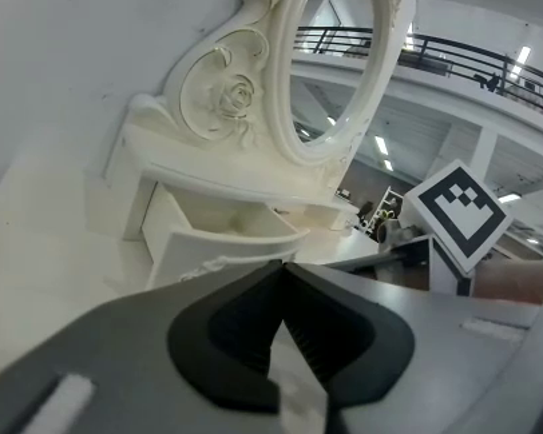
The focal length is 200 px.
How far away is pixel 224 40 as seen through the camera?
200 mm

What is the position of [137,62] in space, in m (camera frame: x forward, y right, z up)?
(0.178, -0.175, 0.183)

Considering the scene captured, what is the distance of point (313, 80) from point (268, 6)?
3.833 m

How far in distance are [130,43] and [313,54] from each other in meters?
4.048

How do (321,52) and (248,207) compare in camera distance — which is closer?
(248,207)

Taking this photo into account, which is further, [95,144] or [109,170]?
[109,170]

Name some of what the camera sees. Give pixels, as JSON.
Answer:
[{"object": "mirror", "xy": [327, 52]}]

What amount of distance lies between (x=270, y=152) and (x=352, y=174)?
236.51 inches

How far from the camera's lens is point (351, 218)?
2.362 feet

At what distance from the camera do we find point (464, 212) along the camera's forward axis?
0.102m

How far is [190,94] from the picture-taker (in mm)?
223

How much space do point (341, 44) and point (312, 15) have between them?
3.960ft

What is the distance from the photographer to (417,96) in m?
2.025

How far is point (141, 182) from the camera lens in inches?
6.19

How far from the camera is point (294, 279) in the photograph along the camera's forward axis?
10.0 cm

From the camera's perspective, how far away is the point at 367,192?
565.3cm

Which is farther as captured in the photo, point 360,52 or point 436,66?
point 360,52

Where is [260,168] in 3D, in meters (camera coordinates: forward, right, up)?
(0.408, -0.024, 0.099)
